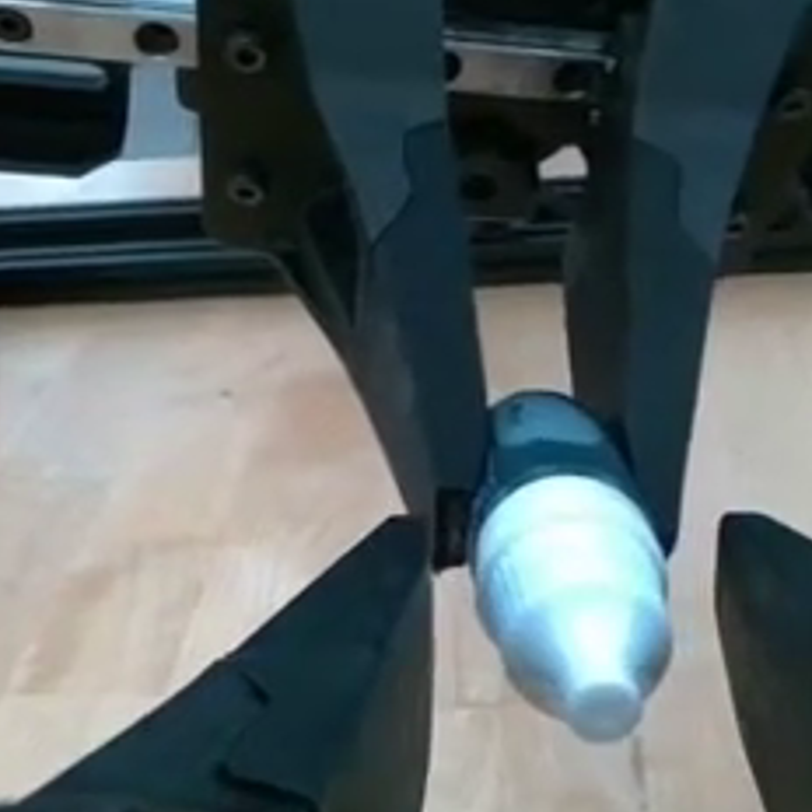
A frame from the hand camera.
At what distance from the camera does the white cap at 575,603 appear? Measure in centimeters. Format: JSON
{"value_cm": 9.1}
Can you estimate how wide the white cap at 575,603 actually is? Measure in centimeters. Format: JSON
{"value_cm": 1.5}
